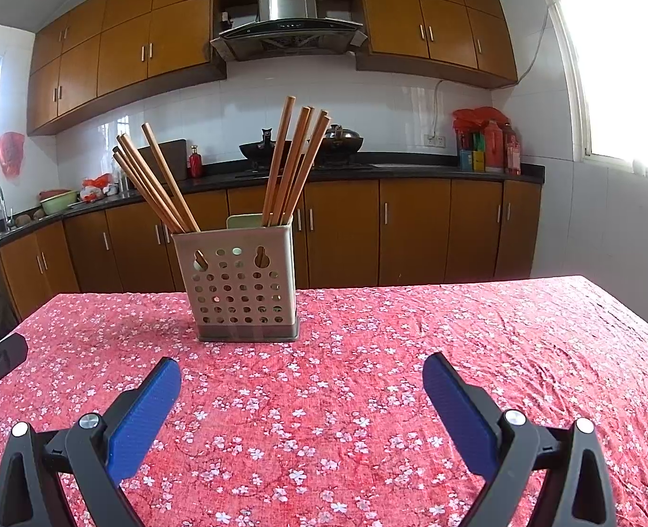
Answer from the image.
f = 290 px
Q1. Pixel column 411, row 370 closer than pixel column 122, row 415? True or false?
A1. false

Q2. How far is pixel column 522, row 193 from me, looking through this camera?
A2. 1466 millimetres

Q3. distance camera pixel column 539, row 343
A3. 299 millimetres

